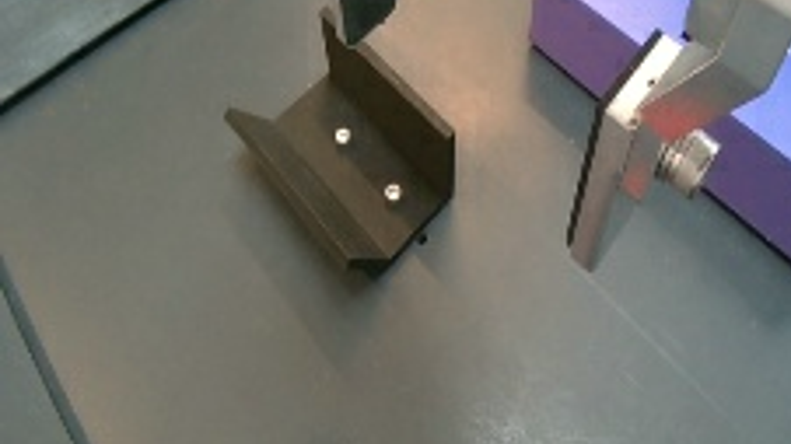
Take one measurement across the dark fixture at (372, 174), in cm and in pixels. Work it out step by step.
True size ≈ 11.9 cm
Edges: (298, 100), (424, 226)
Apparent size = sqrt((424 - 298)^2 + (226 - 100)^2) = 178 px
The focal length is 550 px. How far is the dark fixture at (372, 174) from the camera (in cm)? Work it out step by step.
Distance = focal length * true size / apparent size = 550 * 11.9 / 178 = 36.8 cm
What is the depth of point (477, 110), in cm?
39.1
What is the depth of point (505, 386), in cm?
30.5
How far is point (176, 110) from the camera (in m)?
0.391
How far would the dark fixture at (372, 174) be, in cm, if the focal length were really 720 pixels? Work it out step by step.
Distance = focal length * true size / apparent size = 720 * 11.9 / 178 = 48.1 cm
